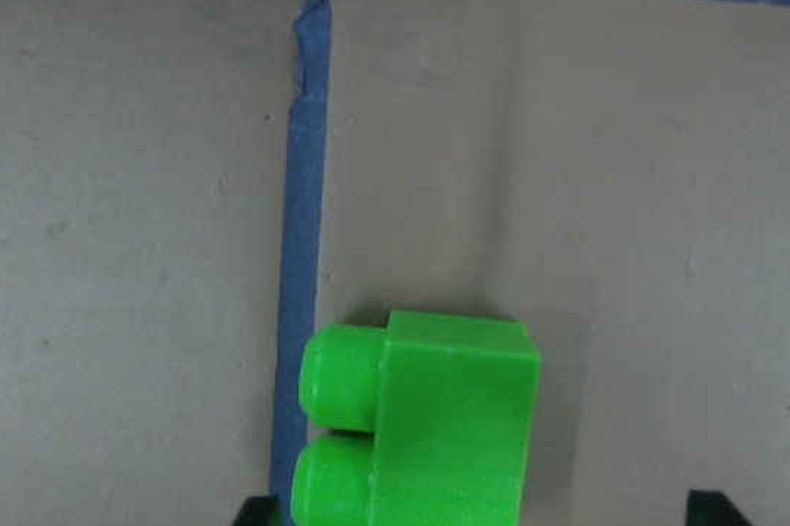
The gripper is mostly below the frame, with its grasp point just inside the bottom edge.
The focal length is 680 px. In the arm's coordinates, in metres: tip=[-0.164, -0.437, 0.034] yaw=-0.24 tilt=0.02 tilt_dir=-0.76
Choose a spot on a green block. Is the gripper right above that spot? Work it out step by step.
Green block: at (435, 389)
Spot straight below the gripper: (478, 499)
Offset right in the picture ≈ -0.010 m
Offset up in the picture ≈ 0.028 m
Picture right, in the arm's axes = (cos(yaw), sin(yaw)) = (cos(-0.24), sin(-0.24)) = (0.971, -0.238)
Picture up, in the arm's axes = (-sin(yaw), cos(yaw)) = (0.238, 0.971)
Move = offset right × picture right + offset up × picture up = -0.010 × (0.971, -0.238) + 0.028 × (0.238, 0.971) = (-0.003, 0.030) m
New position = tip + move = (-0.164, -0.437) + (-0.003, 0.030) = (-0.167, -0.407) m
Distance to move = √((-0.003)² + 0.030²) = 0.030 m
Lined up (within 0.02 m)? 0.030 ≥ 0.02, so no
